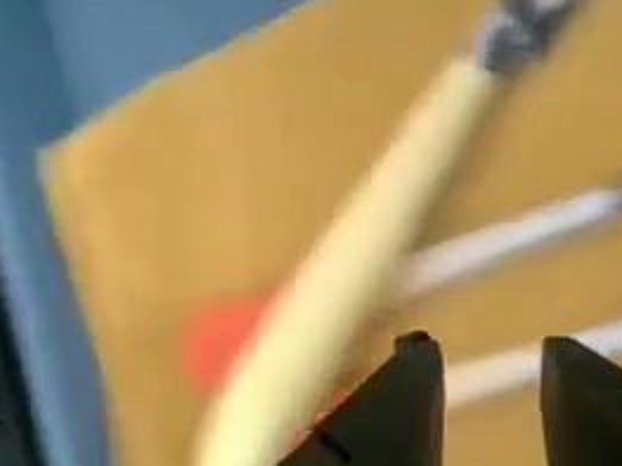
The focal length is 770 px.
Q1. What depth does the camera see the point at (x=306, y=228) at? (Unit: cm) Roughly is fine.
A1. About 17 centimetres.

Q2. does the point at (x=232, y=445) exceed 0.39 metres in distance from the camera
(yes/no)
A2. No.

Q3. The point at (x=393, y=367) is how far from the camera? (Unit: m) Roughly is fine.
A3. About 0.09 metres.

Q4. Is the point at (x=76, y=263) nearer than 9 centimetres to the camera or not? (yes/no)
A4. No.

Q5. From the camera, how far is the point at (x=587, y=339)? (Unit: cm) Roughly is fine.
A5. About 13 centimetres.

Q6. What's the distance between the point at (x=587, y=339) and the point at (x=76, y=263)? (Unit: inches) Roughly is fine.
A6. About 5 inches.

